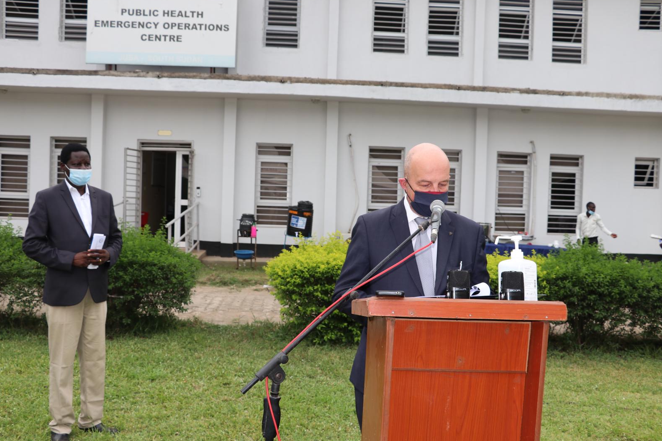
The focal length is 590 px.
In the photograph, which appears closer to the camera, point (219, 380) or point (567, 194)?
point (219, 380)

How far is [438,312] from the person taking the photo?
1959 mm

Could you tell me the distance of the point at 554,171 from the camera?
15.9m

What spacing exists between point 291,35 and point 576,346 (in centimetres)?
1122

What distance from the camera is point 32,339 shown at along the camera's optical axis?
7230 millimetres

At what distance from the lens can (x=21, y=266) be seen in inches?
281

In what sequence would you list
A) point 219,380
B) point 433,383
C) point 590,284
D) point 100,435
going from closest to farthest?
point 433,383 → point 100,435 → point 219,380 → point 590,284

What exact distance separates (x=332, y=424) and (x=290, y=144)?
11.2 m

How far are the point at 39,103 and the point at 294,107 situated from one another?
21.4ft

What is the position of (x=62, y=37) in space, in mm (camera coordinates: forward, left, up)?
(15321, 6977, 4741)

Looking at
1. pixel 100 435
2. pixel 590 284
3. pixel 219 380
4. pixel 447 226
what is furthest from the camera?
pixel 590 284

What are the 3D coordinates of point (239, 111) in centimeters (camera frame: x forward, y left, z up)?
(1527, 238, 281)

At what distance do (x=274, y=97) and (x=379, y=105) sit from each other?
9.00ft

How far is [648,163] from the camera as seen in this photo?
52.6ft

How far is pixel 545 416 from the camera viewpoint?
523cm

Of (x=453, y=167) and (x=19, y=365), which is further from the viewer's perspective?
(x=453, y=167)

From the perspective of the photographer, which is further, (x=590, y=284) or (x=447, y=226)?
(x=590, y=284)

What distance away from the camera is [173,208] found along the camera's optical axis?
19.2 metres

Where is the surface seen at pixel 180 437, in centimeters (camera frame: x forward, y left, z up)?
(459, 117, -168)

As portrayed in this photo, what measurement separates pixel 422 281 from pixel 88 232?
3.03 m

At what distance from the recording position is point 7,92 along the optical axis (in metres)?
15.0

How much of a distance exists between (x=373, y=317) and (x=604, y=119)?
1555cm

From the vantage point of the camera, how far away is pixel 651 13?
1610 centimetres
